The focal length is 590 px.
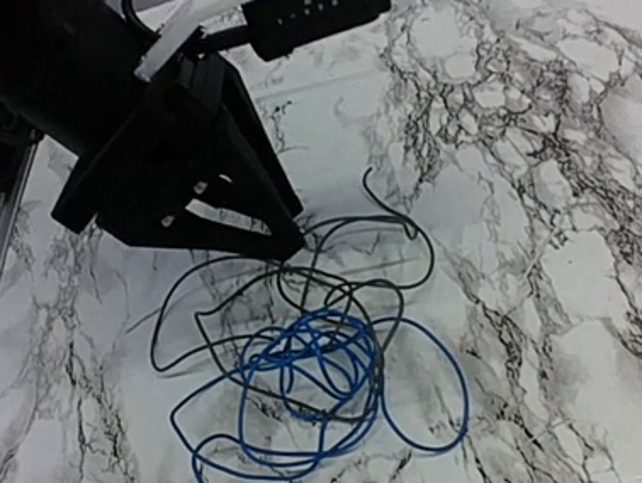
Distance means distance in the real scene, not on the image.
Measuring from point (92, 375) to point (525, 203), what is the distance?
0.267m

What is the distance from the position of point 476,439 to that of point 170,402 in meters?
0.154

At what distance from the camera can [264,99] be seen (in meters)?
0.437

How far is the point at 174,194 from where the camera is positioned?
0.711 ft

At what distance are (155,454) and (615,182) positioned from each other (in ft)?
0.987

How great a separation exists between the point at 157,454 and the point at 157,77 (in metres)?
0.182

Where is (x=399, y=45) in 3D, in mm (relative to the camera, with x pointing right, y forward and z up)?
(63, 450, 157)

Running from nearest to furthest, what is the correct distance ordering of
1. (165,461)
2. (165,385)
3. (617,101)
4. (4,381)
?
(165,461) < (165,385) < (4,381) < (617,101)

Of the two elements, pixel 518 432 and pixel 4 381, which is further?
pixel 4 381

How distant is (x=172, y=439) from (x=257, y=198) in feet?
0.434

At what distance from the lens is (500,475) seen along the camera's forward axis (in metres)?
0.235

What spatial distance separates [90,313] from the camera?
33.7 centimetres

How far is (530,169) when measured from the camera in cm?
34.2

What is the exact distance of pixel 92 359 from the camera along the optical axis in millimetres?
315

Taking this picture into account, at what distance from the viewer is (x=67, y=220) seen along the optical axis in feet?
0.668

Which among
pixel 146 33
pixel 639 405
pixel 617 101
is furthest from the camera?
pixel 617 101

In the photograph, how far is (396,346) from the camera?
286mm

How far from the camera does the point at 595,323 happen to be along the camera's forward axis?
0.270 m

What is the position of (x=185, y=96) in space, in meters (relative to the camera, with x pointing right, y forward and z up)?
(-0.049, 0.204, 0.052)

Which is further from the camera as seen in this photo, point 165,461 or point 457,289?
point 457,289

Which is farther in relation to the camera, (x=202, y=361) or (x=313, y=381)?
(x=202, y=361)

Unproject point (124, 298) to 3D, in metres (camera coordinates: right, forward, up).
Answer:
(-0.118, 0.340, -0.034)

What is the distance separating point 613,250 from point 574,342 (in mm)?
63
